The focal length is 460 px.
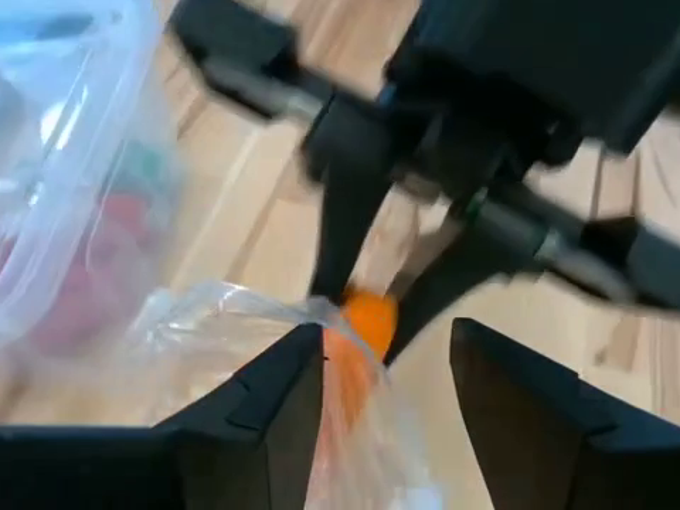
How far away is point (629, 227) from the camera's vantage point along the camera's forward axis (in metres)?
0.15

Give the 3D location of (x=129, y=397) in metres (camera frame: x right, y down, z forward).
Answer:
(-0.152, 0.103, 0.326)

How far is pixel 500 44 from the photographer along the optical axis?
3.93 inches

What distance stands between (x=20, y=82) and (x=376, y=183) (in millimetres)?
269

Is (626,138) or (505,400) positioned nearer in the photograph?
(505,400)

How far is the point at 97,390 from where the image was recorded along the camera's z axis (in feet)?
1.08

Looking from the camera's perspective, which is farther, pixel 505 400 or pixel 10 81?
pixel 10 81

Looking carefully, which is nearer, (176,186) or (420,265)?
(420,265)

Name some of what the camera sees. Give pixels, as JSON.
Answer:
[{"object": "wrapper", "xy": [217, 319]}]

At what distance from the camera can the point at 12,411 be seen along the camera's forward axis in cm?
32.0

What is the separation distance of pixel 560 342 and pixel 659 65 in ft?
0.96

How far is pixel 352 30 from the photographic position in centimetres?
55.3

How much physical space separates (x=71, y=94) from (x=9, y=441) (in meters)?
0.28

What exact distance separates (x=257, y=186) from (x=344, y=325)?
0.30 metres

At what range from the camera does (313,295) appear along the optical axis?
0.523ft

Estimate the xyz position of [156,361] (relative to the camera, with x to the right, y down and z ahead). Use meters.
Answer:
(-0.138, 0.080, 0.339)

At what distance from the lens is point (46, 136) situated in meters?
0.25

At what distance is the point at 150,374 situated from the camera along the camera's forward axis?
1.096ft
